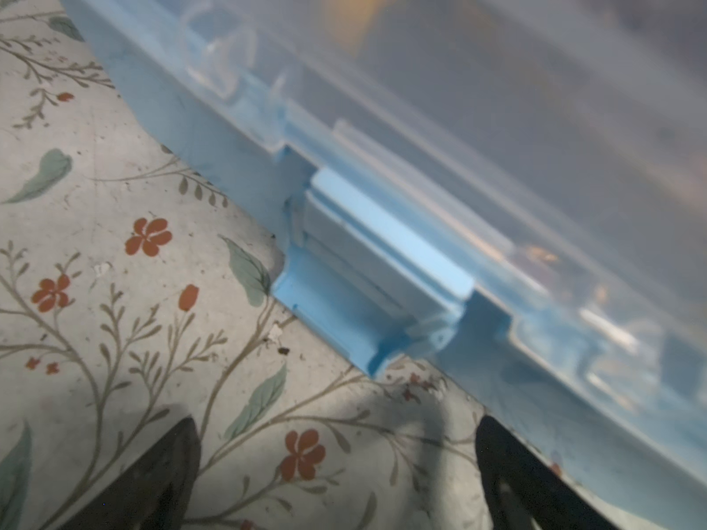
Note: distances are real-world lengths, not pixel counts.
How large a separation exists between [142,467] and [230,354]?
0.040 meters

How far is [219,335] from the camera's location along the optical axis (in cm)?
10.7

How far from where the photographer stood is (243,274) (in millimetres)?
116

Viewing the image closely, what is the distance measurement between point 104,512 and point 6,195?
12.2 cm

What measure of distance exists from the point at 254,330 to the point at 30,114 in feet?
0.432

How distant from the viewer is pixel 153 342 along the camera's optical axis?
102 mm

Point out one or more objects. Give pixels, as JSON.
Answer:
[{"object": "blue latch", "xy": [370, 275]}]

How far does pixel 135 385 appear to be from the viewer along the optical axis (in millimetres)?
97

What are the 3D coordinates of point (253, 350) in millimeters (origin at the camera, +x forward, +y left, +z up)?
(108, 37, -30)

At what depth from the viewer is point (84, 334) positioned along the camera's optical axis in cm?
9.9

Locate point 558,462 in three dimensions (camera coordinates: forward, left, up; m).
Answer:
(0.111, -0.073, -0.066)

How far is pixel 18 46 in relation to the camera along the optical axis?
0.128 meters

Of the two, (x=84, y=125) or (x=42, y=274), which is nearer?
(x=42, y=274)

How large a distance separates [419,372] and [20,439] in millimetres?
134

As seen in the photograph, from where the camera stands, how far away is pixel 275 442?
10.0 centimetres

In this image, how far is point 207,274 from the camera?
113mm
